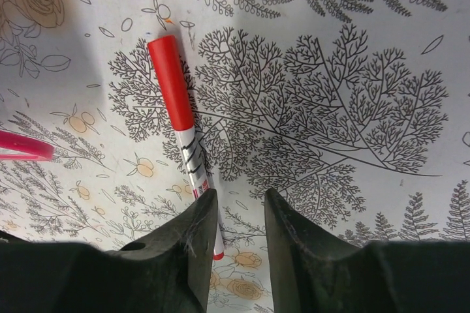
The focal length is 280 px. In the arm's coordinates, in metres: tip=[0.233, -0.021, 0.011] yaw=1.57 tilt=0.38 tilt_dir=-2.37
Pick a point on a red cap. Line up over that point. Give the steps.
Red cap: at (162, 47)
Where the gripper would land: (244, 183)
Error right in the image ≈ -0.032 m
Error up in the image ≈ 0.072 m
Image right, in the arm's axes = (cos(yaw), sin(yaw)) = (cos(1.57), sin(1.57)) = (0.001, 1.000)
Image up, in the arm's axes = (-sin(yaw), cos(yaw)) = (-1.000, 0.001)
Move = error right * image right + error up * image up = -0.032 * (0.001, 1.000) + 0.072 * (-1.000, 0.001) = (-0.072, -0.032) m
Target = tip + move = (0.233, -0.021) + (-0.072, -0.032) = (0.161, -0.053) m
Distance to move = sqrt((-0.072)^2 + (-0.032)^2) = 0.079 m
Lined up before the move (within 0.02 m)? 0.079 >= 0.02, so no
